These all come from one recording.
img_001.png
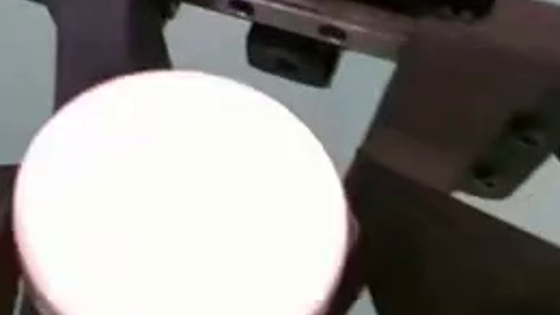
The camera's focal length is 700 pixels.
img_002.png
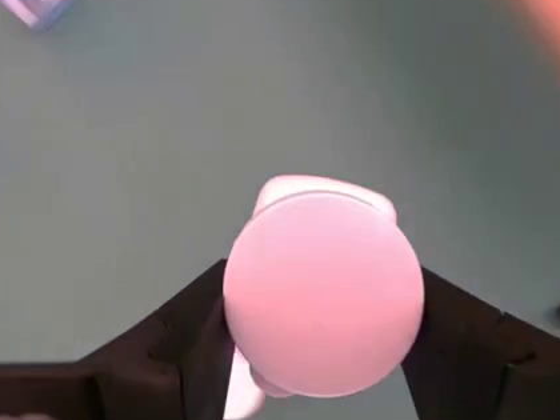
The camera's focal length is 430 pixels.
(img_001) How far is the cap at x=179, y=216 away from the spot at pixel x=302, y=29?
6.1 cm
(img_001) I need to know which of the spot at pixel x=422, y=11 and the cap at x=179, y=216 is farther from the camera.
The spot at pixel x=422, y=11
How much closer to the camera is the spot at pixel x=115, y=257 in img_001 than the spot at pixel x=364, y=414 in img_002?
19.5 cm
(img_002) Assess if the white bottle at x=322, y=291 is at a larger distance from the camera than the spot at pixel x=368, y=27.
No
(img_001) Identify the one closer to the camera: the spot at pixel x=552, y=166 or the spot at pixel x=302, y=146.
The spot at pixel x=302, y=146
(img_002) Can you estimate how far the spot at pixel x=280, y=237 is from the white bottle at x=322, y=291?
1.3 cm
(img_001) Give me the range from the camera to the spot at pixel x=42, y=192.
8.7 cm
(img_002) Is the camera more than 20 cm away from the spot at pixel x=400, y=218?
Yes
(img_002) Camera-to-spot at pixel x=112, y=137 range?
31.8 cm
